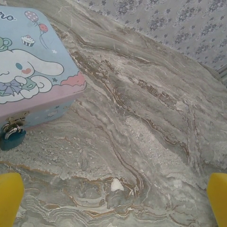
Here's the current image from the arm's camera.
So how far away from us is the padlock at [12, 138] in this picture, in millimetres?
Approximately 196 millimetres.
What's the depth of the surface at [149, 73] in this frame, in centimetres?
Approximately 46.1 centimetres.
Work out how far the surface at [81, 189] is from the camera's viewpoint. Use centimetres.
Approximately 23.7 centimetres.
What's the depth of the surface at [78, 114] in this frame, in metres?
Approximately 0.290 metres.
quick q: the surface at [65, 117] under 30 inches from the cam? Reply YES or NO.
YES.
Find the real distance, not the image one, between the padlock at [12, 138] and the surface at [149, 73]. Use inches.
Approximately 13.9 inches.
